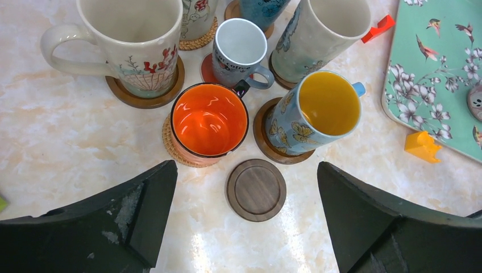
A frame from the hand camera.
Query: Tell me the sideways offset of the orange cup seen at (209, 121) relative to the end effector. (Unit: cm) Roughly is fine. Write numbers in words.
Result: Left five centimetres.
Query: How far away is the bare dark round coaster seen at (256, 189) from the hand's fingertips (cm)? Roughly is fine. Write numbers in words.
Result: Twenty-two centimetres.
Query: The orange cup seen at (209, 121) — how far ahead of the fingertips along the approach axis (cm)? Roughly is fine. Write numbers in words.
Result: Seventeen centimetres.
